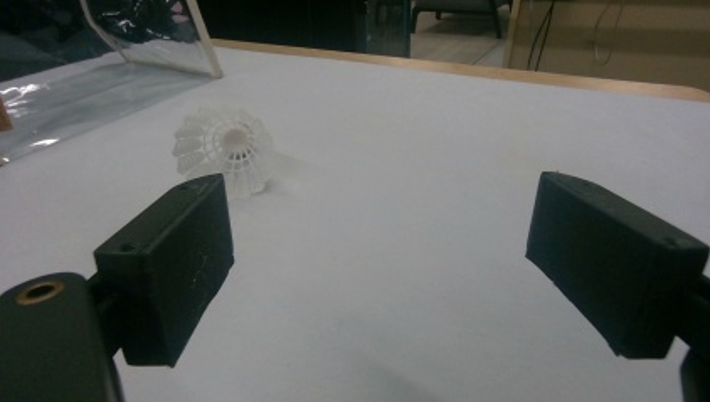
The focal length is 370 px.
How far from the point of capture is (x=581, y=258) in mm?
84

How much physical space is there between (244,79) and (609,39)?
1.250 metres

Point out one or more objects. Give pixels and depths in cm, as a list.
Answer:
- shuttlecock (226, 150): 24.8 cm

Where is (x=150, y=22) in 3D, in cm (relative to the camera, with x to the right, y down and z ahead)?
(-25.9, -22.6, 46.0)

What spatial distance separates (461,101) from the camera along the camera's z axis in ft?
1.148

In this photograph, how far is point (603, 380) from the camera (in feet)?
0.448

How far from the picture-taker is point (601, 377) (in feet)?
0.451

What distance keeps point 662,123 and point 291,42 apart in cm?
147.0

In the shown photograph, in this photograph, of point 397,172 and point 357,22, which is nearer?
point 397,172

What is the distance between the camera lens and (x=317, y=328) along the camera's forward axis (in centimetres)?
16.6

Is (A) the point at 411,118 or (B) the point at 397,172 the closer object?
(B) the point at 397,172

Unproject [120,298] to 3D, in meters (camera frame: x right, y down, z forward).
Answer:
(-0.043, 0.018, 0.066)

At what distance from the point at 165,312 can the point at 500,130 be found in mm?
289

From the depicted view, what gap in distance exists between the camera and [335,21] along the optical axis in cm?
153.5

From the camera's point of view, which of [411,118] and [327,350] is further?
[411,118]

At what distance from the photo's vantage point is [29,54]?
492 mm

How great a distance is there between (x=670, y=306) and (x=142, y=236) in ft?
0.333

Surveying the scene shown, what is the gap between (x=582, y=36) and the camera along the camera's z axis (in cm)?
120.9
